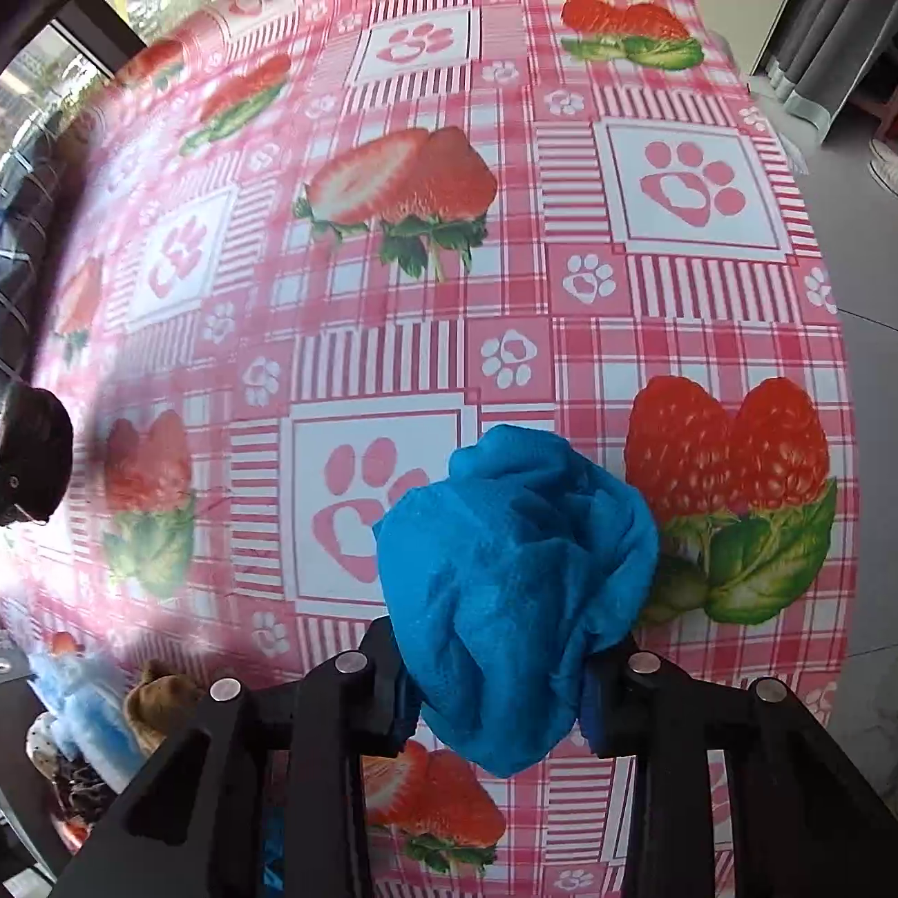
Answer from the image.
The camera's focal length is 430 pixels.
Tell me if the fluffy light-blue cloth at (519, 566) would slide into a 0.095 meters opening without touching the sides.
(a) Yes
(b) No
(a)
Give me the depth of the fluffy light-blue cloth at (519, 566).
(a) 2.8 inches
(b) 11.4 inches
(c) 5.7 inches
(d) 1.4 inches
(a)
